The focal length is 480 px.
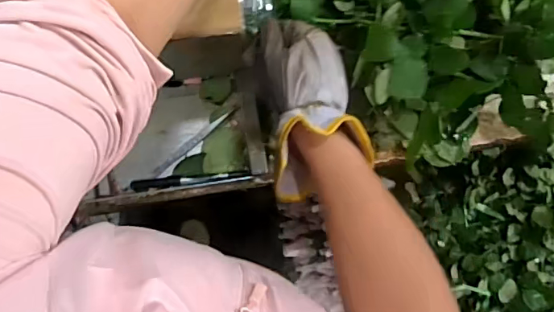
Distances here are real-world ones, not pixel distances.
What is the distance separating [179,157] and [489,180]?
0.805 m

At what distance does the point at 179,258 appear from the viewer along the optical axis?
29.5 centimetres

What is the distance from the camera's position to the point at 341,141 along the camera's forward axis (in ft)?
1.331

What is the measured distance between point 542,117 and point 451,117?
10.6cm

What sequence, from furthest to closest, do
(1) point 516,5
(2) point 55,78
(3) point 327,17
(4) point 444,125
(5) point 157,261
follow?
(4) point 444,125
(1) point 516,5
(3) point 327,17
(5) point 157,261
(2) point 55,78

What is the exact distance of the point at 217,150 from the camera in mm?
598

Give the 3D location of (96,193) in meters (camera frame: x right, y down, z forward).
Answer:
(-0.215, 0.045, 0.569)

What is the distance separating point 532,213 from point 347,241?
34.65 inches

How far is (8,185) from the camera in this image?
174 millimetres

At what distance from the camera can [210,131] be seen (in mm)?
599

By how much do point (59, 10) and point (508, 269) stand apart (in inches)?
45.23

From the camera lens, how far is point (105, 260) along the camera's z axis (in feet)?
0.843

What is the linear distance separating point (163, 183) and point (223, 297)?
324mm

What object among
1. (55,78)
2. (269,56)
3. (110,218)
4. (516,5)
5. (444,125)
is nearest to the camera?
(55,78)

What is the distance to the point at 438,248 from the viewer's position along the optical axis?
1.056 meters

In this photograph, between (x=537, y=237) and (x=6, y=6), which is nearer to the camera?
(x=6, y=6)

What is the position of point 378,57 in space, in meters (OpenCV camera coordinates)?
(0.094, -0.091, 0.442)

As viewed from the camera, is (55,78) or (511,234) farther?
(511,234)

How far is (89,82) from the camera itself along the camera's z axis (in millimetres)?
215

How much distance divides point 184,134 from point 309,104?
0.755 feet

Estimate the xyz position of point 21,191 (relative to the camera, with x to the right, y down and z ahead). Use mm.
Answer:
(-95, 13, 178)

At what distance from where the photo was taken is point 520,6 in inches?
21.75

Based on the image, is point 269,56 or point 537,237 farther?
point 537,237
